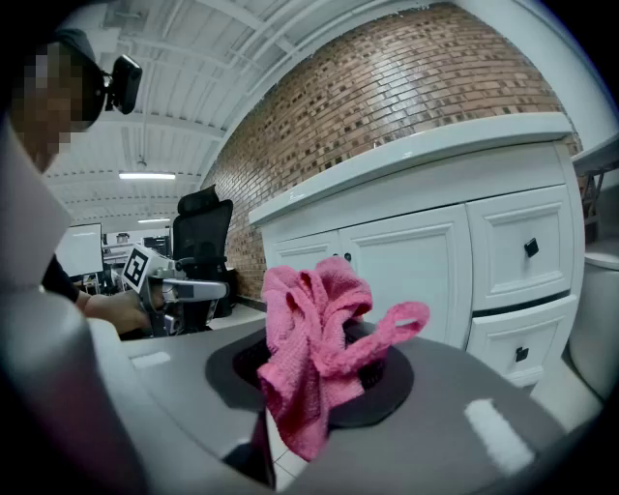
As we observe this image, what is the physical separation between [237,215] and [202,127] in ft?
5.808

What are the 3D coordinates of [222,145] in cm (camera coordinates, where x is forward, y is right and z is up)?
(195.3, -147.6, 165.3)

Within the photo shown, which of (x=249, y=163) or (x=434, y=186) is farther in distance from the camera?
(x=249, y=163)

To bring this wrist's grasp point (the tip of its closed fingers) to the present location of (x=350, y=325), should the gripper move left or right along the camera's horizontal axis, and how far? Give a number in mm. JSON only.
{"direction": "right", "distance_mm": 31}

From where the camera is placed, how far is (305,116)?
91.5cm

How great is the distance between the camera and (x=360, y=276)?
1.152 ft

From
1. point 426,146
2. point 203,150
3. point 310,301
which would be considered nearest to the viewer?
point 310,301

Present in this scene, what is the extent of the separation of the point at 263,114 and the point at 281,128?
1.585 feet

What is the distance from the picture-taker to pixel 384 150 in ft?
0.801

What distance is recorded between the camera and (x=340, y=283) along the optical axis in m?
0.094

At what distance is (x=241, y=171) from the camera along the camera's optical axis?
1.557 metres

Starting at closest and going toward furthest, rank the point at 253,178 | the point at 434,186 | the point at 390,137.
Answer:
1. the point at 434,186
2. the point at 390,137
3. the point at 253,178

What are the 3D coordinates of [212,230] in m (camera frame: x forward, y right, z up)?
(0.822, -0.626, 0.086)

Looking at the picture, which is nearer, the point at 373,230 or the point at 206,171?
the point at 373,230

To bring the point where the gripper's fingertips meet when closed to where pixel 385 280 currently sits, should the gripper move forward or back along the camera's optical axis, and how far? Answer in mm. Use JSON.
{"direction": "forward", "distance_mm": 206}

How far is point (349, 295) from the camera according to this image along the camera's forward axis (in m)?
0.085

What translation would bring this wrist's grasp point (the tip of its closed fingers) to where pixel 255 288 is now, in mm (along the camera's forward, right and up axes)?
(1495, -637, -466)

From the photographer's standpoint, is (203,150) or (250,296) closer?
(250,296)

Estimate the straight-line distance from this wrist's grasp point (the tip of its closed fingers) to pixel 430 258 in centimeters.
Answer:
28.7

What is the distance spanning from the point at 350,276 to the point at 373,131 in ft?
3.010

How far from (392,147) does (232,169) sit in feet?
6.848

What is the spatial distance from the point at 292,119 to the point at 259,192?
729 mm

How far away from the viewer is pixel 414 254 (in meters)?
0.268

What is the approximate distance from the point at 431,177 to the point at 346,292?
1.001 feet

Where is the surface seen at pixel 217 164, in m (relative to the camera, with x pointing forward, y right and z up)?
(2.115, -1.645, 1.389)

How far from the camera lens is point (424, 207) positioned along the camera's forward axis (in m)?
0.246

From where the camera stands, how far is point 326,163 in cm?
86.3
